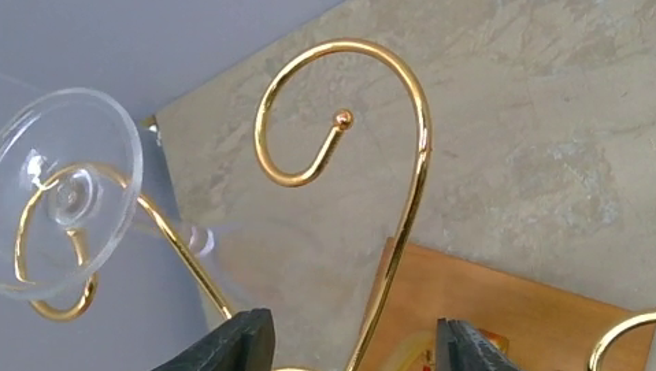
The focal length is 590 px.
measured depth of point (228, 81) (inches): 23.7
point (14, 111) observed depth (inches): 20.6
point (189, 345) compared to point (469, 164), nearer: point (189, 345)
3D distance between point (629, 108) and point (228, 81) (inches): 14.7
point (14, 37)–point (467, 290) distance (inches): 16.4
point (14, 111) to point (469, 164) dist (inches): 15.3
range to point (14, 37) (inches): 19.5
